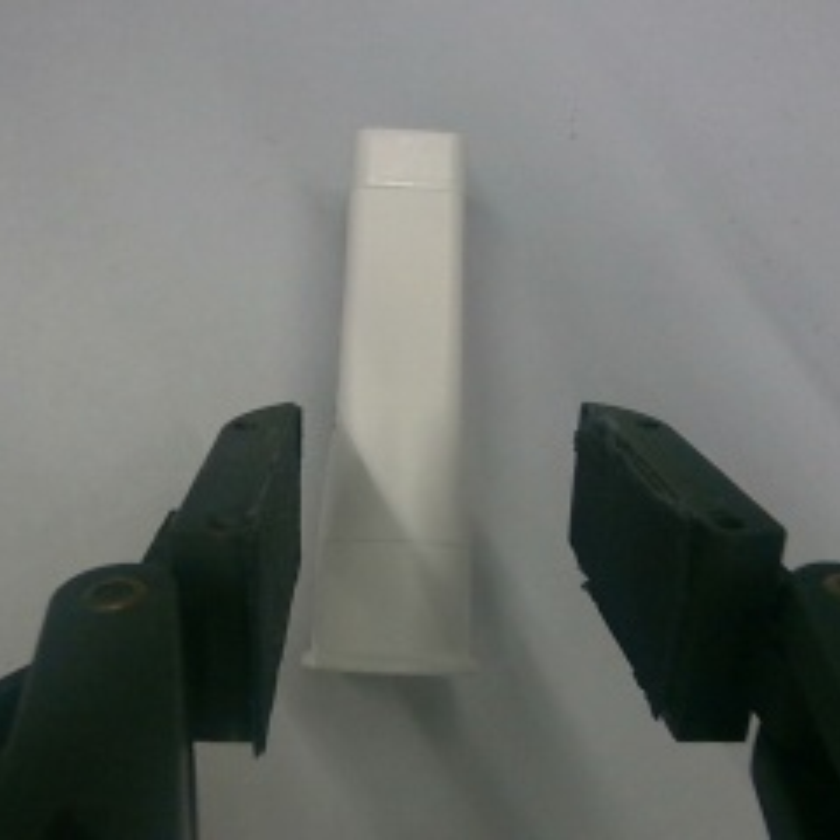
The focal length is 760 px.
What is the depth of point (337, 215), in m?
0.148
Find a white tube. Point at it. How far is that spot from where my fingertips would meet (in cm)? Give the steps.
Where the fingertips would meet: at (429, 463), depth ≈ 11.2 cm
White tube: at (393, 533), depth ≈ 11.1 cm
Ahead = object depth - fingertip depth = 11.1 - 11.2 = -0.1 cm
Right of the fingertips ≈ -0.5 cm
Down from the fingertips ≈ 1.0 cm
Straight-line distance = √(ahead² + right² + down²) = √((-0.1)² + (-0.5)² + 1.0²) = 1.1 cm
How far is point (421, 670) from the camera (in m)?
0.104
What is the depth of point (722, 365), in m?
0.142
